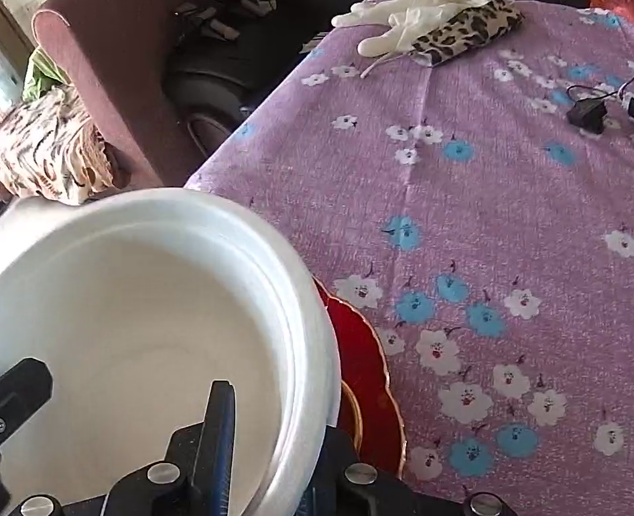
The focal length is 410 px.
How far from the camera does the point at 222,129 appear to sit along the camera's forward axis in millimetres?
1248

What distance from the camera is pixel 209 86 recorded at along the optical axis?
3.642 ft

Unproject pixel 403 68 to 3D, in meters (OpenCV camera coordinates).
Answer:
(0.090, -0.185, 0.371)

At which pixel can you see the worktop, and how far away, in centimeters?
(561,239), 22.5 centimeters

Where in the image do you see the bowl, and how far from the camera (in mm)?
(126, 332), 162 mm

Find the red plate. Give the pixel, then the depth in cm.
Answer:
(362, 359), 16.8 cm

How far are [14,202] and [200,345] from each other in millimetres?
2604

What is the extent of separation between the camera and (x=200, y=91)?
1.14 metres

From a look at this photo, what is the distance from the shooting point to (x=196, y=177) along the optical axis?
33.1 centimetres

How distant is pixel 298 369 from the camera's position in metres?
0.10

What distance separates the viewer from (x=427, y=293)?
0.745 feet

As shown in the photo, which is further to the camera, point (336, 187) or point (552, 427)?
point (336, 187)

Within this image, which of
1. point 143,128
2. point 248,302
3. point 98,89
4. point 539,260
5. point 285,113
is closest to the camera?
point 248,302

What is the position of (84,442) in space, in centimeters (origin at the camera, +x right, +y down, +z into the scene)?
(-9.7, 7.8, 14.1)

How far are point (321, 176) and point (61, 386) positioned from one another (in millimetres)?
220

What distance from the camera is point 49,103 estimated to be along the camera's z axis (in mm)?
1760

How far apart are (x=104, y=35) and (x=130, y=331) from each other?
111.9 cm

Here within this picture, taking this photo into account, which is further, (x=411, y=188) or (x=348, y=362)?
(x=411, y=188)

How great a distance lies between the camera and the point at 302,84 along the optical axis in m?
0.38

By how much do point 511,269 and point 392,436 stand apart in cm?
13.0
